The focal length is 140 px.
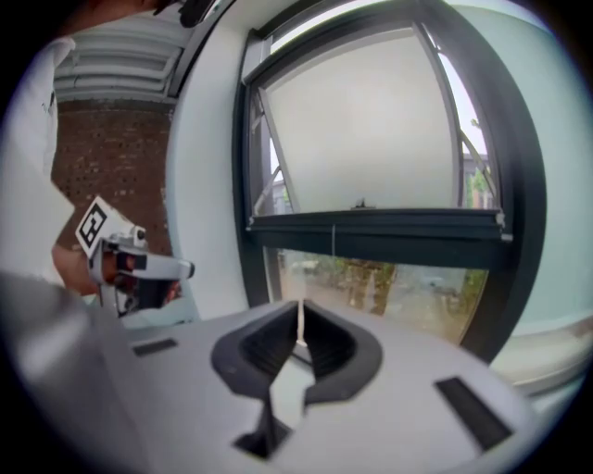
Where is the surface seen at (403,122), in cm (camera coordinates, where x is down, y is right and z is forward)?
(-41.3, 38.5, 36.4)

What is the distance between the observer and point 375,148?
470 mm

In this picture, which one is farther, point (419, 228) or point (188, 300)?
point (188, 300)

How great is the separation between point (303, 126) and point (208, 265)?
780mm

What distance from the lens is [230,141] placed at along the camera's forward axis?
55.4 cm

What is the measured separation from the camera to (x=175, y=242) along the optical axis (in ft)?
1.46

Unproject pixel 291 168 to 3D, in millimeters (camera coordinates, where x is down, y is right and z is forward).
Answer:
(-364, -49, 745)

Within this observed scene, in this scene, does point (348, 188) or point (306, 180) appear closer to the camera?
point (348, 188)

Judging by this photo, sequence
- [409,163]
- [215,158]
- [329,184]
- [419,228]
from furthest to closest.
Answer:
[329,184] > [215,158] > [409,163] > [419,228]

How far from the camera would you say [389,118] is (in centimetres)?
38.5

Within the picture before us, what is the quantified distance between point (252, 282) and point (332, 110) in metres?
0.90

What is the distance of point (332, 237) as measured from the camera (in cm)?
37.6

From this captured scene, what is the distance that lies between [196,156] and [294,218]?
474mm

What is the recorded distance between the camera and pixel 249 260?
0.66 m

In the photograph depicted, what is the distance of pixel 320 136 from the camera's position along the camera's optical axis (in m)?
0.57

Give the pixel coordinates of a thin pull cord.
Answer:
(334, 242)

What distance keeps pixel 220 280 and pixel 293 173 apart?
0.67m

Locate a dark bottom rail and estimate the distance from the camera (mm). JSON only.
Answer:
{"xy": [371, 226], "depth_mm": 306}

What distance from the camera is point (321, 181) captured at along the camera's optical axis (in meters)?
0.68
